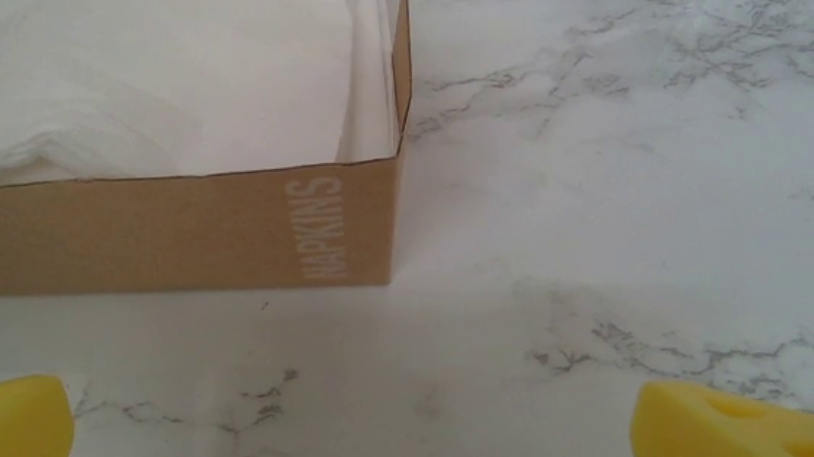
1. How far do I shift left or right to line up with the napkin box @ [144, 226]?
49mm left
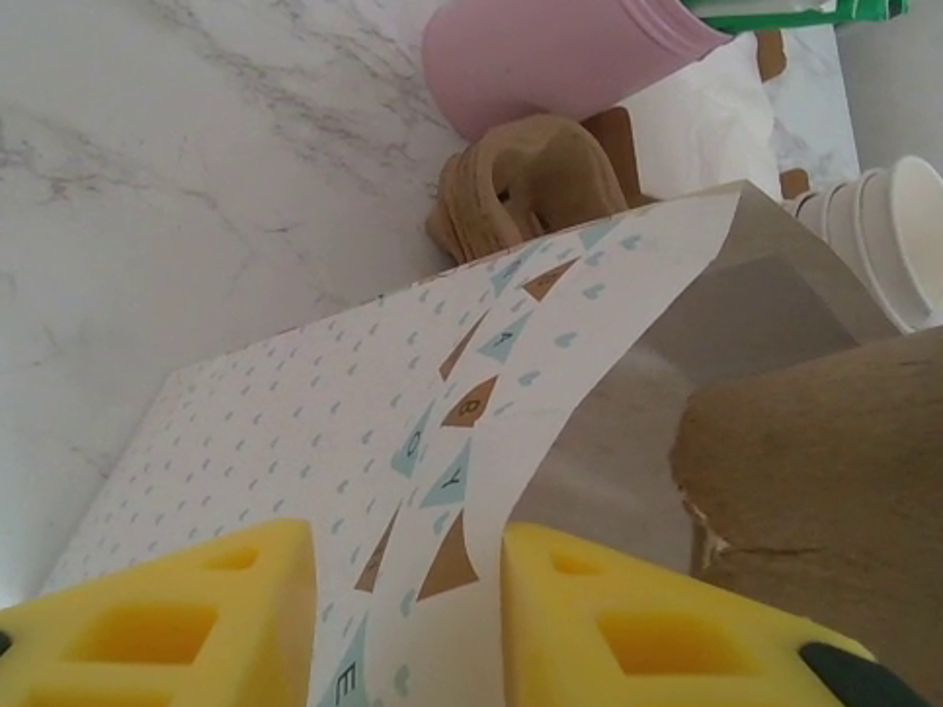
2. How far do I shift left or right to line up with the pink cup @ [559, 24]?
73mm right
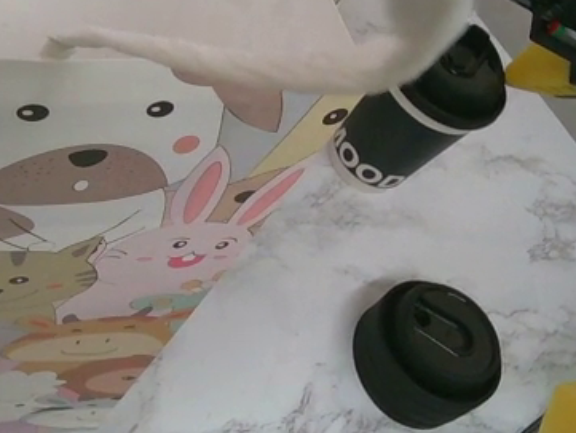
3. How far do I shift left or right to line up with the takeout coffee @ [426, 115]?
103mm right
